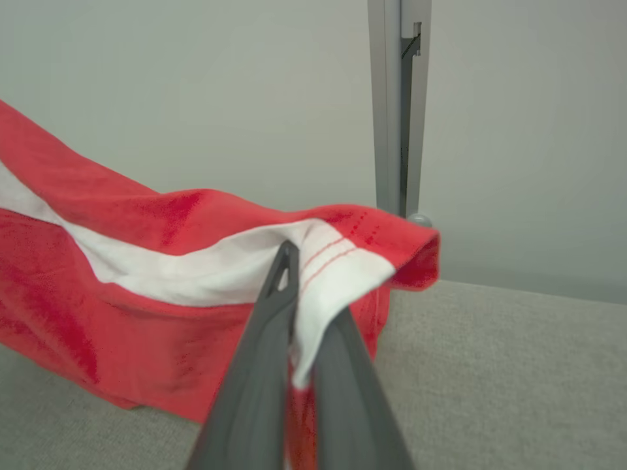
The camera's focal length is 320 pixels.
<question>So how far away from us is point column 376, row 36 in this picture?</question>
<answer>roughly 0.385 meters</answer>
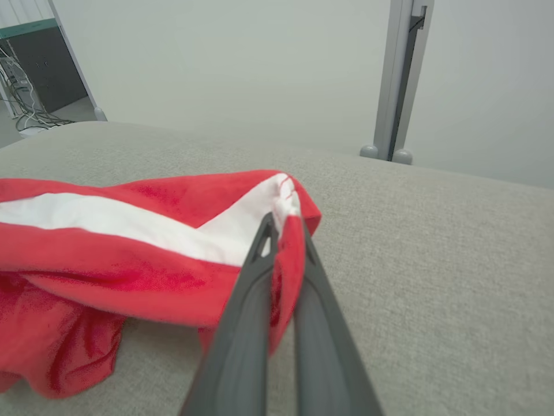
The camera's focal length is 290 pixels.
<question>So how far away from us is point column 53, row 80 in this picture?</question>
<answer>roughly 1.878 meters</answer>
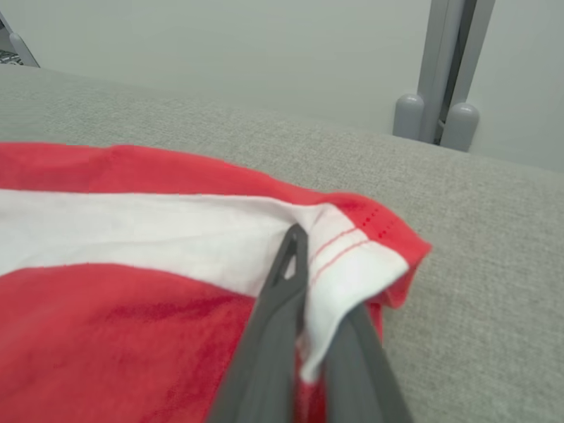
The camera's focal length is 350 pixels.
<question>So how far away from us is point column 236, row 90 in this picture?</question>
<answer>roughly 0.643 meters</answer>
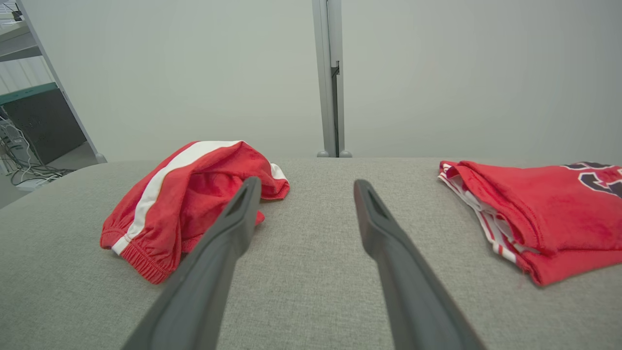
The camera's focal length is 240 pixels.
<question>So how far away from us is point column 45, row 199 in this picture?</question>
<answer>roughly 0.430 meters</answer>
